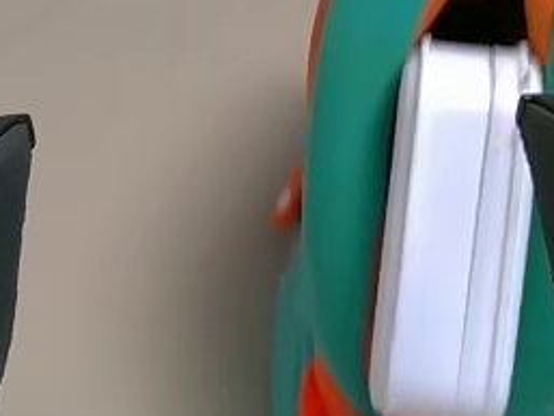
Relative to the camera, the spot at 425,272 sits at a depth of 194 mm.
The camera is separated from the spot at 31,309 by 362 mm.
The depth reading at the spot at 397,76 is 204 mm.
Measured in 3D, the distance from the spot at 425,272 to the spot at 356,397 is 52 mm.
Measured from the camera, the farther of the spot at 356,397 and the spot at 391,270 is the spot at 356,397.
